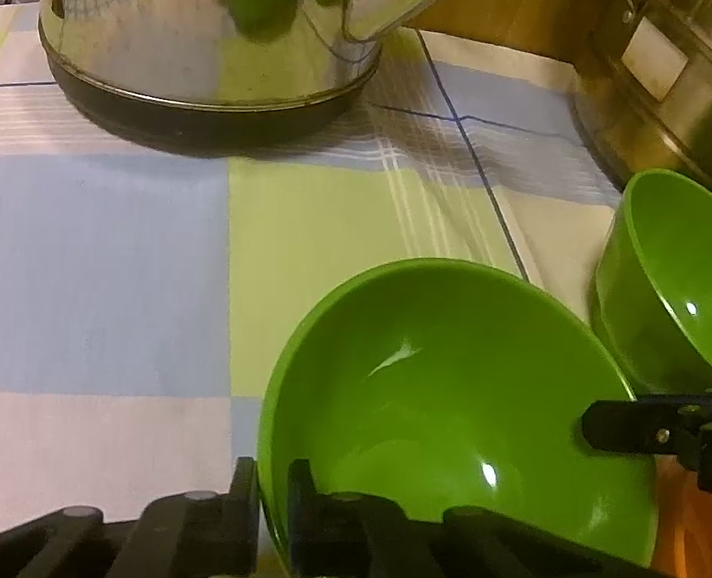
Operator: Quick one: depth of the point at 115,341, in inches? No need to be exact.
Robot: It's about 9 in away.
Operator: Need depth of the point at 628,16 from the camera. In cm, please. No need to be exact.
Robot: Close to 34 cm.
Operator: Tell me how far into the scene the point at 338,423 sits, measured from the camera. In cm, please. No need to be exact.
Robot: 20 cm, roughly.
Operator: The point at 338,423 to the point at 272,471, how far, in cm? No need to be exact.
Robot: That's roughly 6 cm.
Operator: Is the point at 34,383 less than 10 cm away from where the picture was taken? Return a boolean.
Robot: False
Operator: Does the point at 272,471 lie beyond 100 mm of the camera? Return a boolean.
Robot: True
